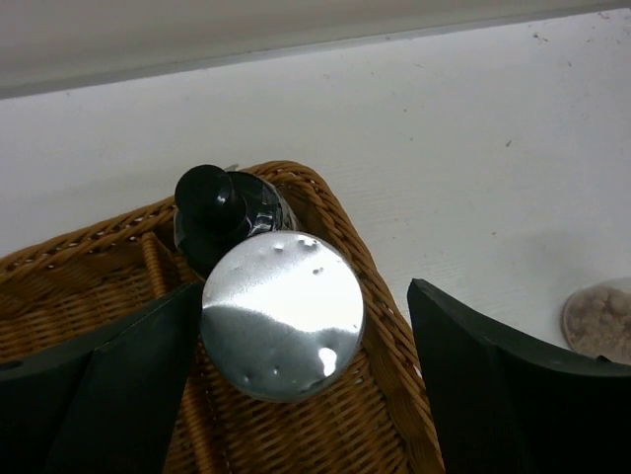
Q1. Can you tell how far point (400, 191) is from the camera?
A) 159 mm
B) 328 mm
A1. B

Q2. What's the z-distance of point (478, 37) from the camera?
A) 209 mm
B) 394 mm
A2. B

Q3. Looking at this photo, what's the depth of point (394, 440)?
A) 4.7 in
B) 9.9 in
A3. B

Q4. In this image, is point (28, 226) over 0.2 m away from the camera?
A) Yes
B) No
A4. A

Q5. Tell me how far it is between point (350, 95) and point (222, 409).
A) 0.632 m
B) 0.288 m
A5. B

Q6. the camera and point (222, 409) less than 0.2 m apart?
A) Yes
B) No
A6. B

